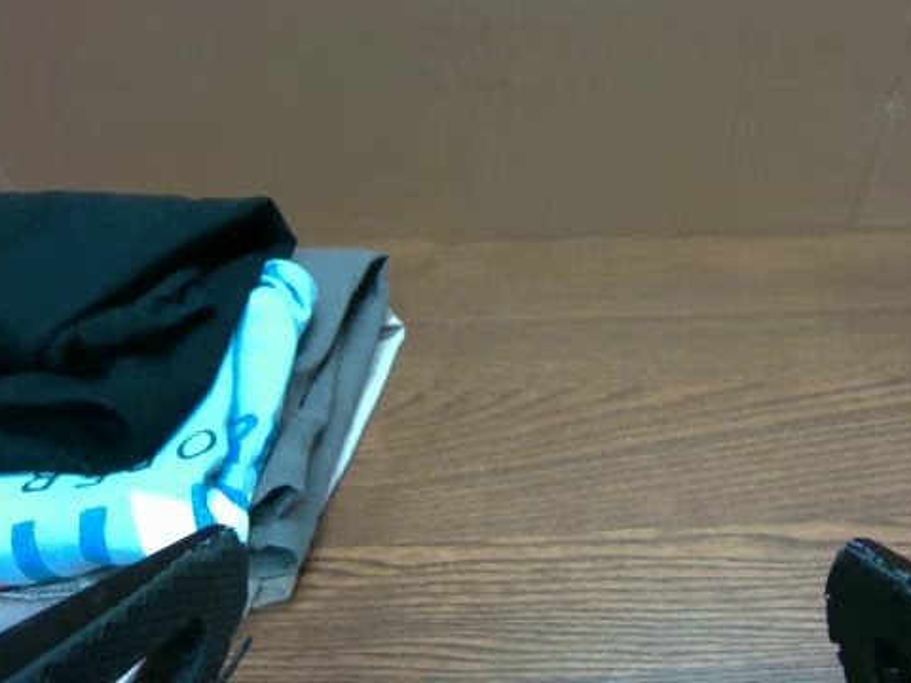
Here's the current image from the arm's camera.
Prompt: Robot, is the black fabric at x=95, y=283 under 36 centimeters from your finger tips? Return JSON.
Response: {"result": true}

